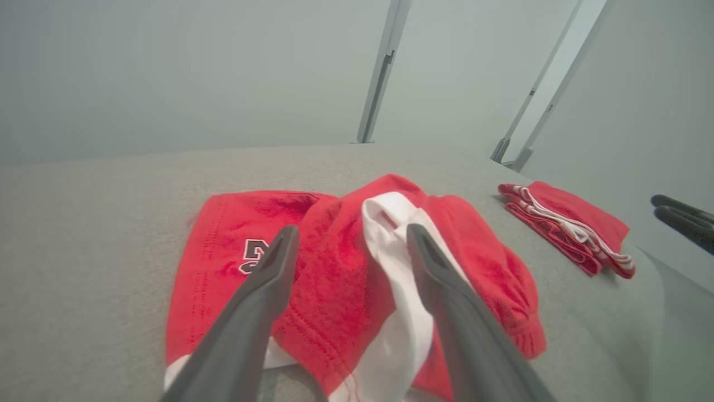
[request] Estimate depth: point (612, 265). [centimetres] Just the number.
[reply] 32.1
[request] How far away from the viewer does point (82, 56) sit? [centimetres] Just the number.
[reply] 40.7
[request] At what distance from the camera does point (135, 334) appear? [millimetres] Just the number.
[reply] 143
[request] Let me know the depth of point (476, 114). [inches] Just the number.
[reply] 46.0
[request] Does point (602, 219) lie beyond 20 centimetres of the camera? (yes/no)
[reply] Yes
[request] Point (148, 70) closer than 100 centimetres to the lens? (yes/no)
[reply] Yes
